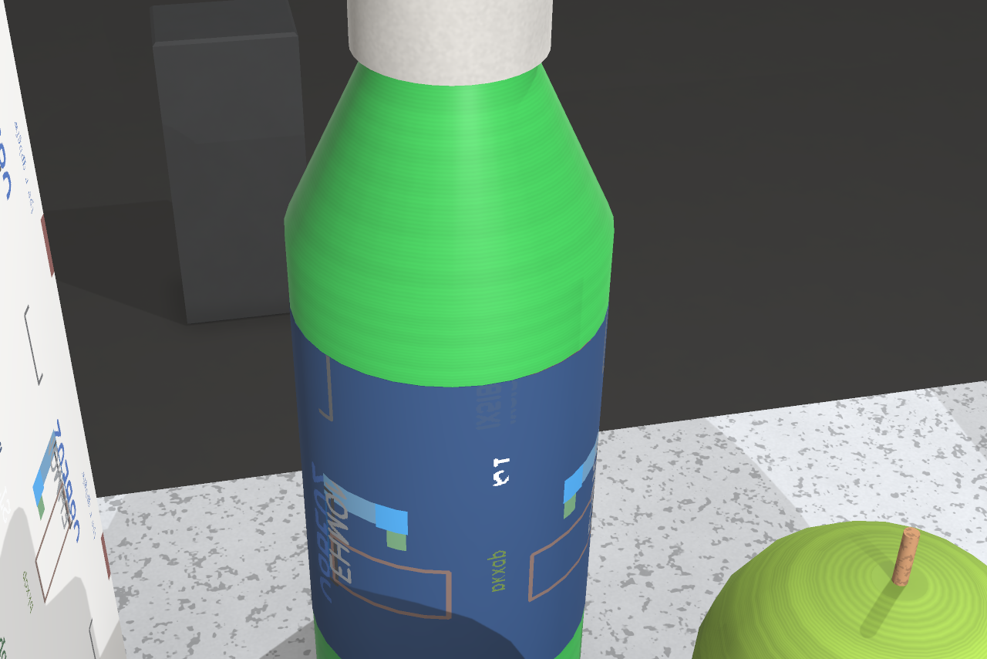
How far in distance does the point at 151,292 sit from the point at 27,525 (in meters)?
1.749

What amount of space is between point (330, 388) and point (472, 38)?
0.062 m

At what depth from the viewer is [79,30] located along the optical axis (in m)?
2.607

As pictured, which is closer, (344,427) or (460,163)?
(460,163)

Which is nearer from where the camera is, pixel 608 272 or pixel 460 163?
pixel 460 163

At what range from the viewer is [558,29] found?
2653 millimetres

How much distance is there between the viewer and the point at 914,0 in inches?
110.42

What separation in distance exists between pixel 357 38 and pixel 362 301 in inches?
1.49

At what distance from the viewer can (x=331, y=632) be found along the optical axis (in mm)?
261

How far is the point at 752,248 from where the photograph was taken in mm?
2030

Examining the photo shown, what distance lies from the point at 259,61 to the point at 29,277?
150.0cm

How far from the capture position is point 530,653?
25.5 centimetres

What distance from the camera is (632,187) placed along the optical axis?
7.108 feet

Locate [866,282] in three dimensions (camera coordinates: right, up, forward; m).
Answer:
(0.514, 0.064, 1.961)

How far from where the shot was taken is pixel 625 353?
1.815 meters

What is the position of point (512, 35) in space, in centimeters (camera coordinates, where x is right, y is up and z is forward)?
(0.3, 4.1, 19.8)

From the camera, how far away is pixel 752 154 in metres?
2.262

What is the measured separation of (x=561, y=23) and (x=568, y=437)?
2.518 metres

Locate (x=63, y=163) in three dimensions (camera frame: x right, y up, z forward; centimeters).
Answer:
(-66.2, 25.5, 219.3)

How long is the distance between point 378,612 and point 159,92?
1.491 m
